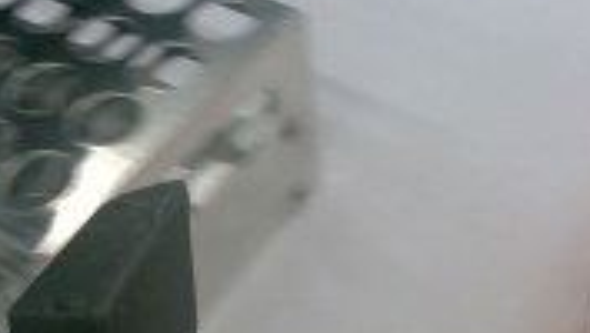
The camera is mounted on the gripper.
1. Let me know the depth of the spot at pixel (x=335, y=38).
Approximately 0.316 meters.
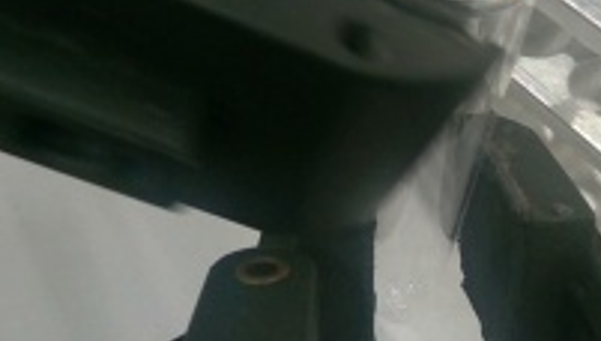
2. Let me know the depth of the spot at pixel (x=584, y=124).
Approximately 0.138 meters.
